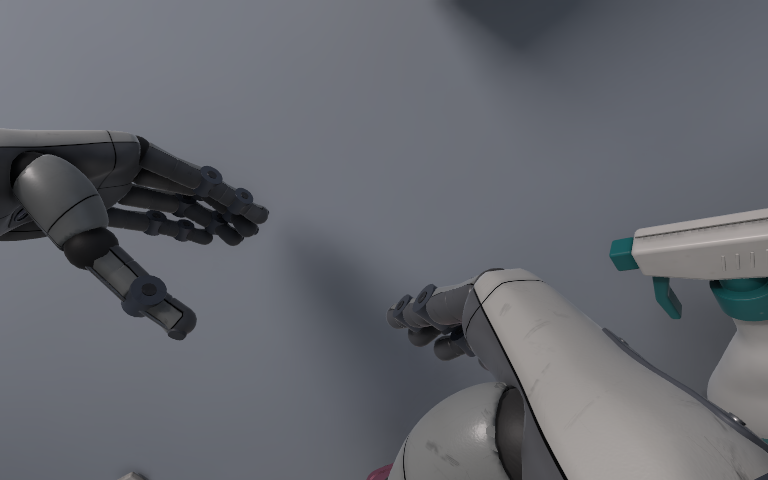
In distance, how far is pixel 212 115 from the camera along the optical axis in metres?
0.32

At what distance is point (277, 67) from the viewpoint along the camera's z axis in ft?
0.97

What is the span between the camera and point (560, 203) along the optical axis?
0.33 metres

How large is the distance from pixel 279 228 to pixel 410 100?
6.44 inches

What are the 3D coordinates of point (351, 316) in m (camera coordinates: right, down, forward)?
(-0.033, 0.078, 0.405)

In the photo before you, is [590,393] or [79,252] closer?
[590,393]

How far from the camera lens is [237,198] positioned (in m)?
0.28

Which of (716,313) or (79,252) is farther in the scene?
(716,313)

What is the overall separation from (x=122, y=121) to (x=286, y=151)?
0.458 feet

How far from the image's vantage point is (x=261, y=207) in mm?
290

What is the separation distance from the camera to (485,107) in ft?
0.97

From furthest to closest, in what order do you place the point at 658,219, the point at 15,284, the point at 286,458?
the point at 286,458 > the point at 15,284 > the point at 658,219

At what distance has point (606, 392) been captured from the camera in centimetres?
7.4

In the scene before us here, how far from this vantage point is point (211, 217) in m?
0.30

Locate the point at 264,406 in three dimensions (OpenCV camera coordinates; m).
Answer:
(-0.147, 0.205, 0.486)

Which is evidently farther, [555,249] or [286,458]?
[286,458]

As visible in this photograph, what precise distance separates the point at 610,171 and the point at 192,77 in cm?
33.4

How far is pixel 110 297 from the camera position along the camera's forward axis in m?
0.42

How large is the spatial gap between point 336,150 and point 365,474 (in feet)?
1.45

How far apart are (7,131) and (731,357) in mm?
441

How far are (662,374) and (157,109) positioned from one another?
0.37 meters

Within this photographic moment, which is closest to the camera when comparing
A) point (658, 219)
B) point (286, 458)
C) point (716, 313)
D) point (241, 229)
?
point (241, 229)

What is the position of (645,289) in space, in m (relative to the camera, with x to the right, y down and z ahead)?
(0.236, 0.045, 0.356)
